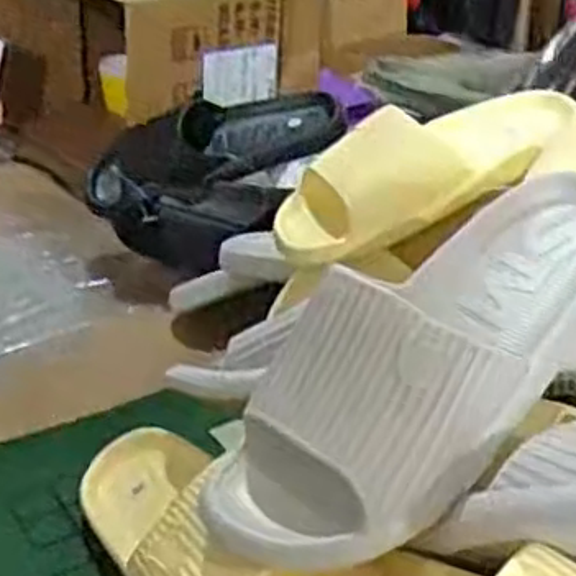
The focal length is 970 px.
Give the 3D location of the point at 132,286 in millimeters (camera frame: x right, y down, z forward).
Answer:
(-150, -2, 946)

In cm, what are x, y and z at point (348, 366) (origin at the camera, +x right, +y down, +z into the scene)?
(3.1, 4.0, 48.9)

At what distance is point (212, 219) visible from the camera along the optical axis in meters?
0.966

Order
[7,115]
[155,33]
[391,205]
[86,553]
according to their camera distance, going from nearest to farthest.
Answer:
[86,553] < [391,205] < [155,33] < [7,115]

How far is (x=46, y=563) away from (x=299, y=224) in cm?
28.3

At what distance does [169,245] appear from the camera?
95.3 centimetres

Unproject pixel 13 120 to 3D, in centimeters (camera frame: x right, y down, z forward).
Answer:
(-36.6, -22.4, 132.2)

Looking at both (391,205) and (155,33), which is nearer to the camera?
(391,205)

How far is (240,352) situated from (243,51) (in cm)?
63.1

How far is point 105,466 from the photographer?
2.112 ft

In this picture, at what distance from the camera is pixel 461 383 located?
47.8cm

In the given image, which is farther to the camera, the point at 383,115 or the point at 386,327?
the point at 383,115

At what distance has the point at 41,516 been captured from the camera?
63.6 centimetres

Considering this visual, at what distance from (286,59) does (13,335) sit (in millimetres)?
521

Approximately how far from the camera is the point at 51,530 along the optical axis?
2.035 ft

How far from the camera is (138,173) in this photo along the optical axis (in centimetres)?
93.9

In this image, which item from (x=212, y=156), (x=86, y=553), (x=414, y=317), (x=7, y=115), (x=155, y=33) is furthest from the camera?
(x=7, y=115)

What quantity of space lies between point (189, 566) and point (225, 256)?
14.15 inches

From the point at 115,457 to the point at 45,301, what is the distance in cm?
34.1

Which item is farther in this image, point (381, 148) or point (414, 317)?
point (381, 148)

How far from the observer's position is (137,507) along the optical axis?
0.622 m

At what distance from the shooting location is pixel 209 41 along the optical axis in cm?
113.4

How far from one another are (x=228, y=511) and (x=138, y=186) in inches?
20.20
